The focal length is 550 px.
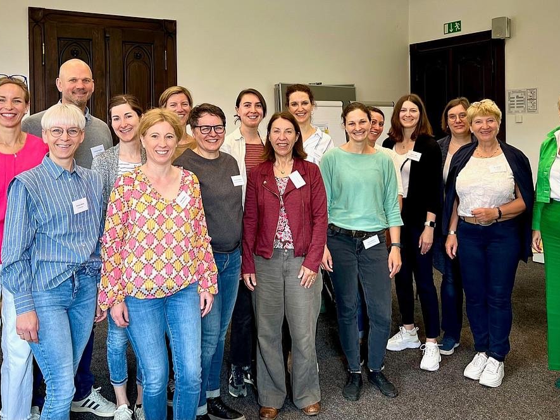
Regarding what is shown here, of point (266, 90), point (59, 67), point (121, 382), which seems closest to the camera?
point (121, 382)

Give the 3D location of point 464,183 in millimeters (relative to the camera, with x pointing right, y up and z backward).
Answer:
(1077, 157, -3208)

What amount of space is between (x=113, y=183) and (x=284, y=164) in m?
0.82

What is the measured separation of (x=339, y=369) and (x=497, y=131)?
1713 millimetres

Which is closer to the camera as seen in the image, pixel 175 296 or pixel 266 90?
pixel 175 296

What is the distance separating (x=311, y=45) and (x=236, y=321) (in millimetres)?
4911

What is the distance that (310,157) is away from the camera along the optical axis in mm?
3221

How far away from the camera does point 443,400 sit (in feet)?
9.67

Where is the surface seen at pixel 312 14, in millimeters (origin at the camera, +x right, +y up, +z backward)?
(412, 2493, -6981)

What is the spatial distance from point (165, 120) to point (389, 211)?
1371 millimetres

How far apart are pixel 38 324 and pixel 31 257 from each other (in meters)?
0.25

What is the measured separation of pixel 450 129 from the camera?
3.84 m

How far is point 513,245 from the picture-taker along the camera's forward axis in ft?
10.3

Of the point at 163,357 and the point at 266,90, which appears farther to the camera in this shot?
the point at 266,90

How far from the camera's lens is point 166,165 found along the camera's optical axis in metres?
2.20

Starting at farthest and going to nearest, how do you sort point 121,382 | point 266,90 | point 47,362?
point 266,90, point 121,382, point 47,362

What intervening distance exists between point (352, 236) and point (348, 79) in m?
4.88

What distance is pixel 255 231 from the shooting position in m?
2.64

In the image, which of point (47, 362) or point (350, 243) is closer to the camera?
point (47, 362)

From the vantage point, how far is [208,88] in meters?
6.29

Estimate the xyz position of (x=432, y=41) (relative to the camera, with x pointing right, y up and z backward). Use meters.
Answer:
(2.09, 2.31, -7.52)

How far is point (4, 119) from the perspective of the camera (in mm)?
2367

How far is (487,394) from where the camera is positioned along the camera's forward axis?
119 inches
